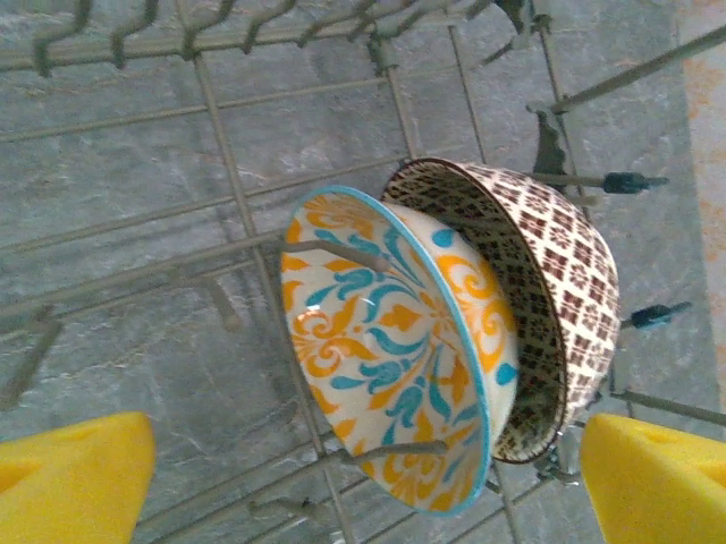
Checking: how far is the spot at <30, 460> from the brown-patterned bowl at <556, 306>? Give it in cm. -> About 12.0 centimeters.
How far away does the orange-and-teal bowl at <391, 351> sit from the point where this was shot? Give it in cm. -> I'd estimate 20.7 centimeters.
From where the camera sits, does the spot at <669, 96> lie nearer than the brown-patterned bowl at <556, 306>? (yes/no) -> no
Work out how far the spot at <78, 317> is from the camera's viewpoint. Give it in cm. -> Close to 19.5 centimeters.
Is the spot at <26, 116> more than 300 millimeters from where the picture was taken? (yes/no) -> no
